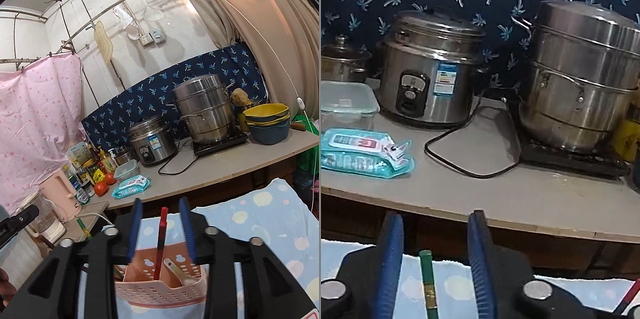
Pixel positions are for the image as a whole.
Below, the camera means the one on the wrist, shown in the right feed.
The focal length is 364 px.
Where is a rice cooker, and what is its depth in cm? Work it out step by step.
Pixel: (431, 77)
Edge pixels: (418, 126), (439, 15)
Apparent size = √((439 − 418)² + (126 − 15)²) = 113 px
Physical size ≈ 26.7 cm
Depth = focal length × physical size ÷ apparent size = 364 × 26.7 ÷ 113 = 86.0 cm
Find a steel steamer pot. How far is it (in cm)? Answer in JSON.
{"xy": [584, 74], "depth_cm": 72.1}
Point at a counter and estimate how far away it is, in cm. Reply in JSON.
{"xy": [552, 198], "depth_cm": 68.7}
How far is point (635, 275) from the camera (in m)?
0.773
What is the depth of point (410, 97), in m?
0.840
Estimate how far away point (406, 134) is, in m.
0.845
